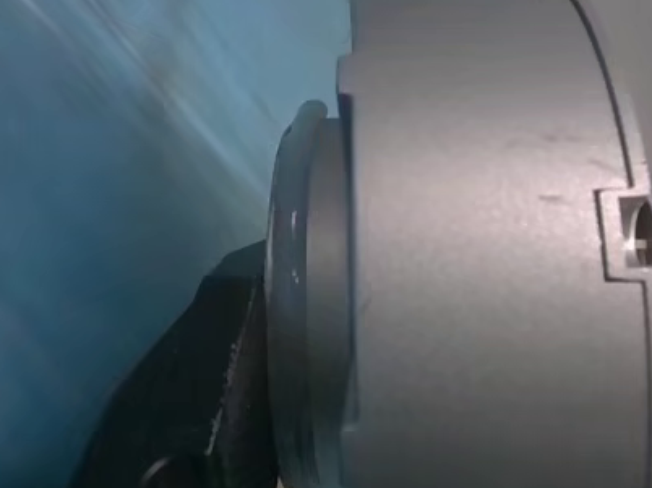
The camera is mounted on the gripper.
Prompt: What's the camera depth reading for pixel 328,227 in cm?
Response: 7.5 cm.

Prompt: What's the camera's distance to pixel 352,203 in cm?
Response: 6.8 cm.

Prompt: Can you tell how far pixel 597,474 is from the camera in cm?
Response: 6.1 cm.

Prompt: Estimate the true distance between pixel 239,482 and pixel 352,203. Give it in cm.
Response: 3.3 cm.

